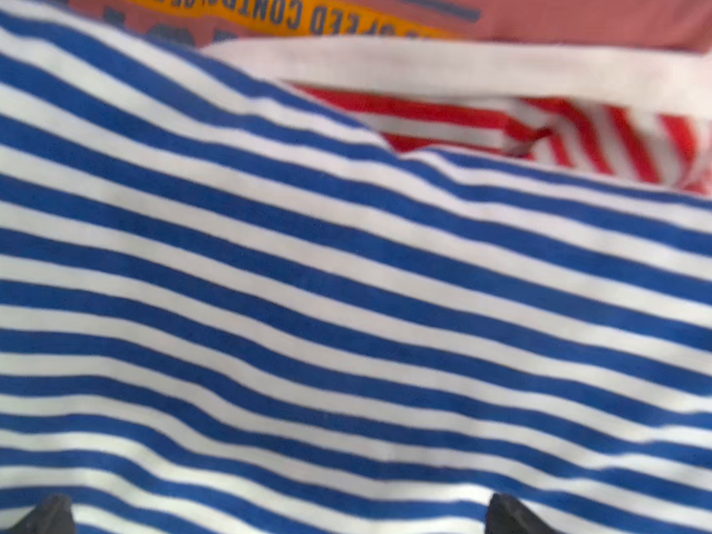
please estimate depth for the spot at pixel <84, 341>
The camera sees the spot at pixel <84, 341> at a depth of 3.9 inches.
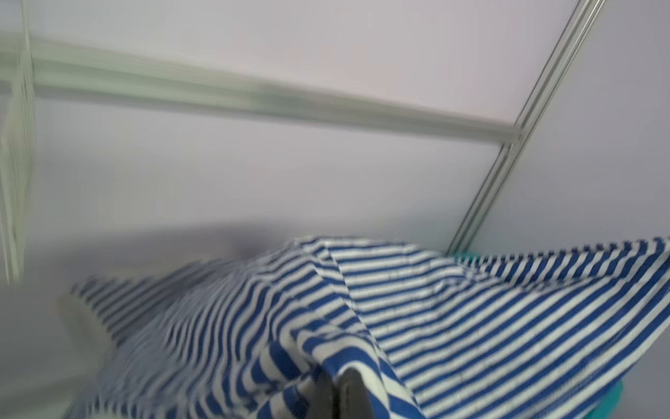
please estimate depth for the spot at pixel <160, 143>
The camera sees the spot at pixel <160, 143> at a depth of 15.1 inches.
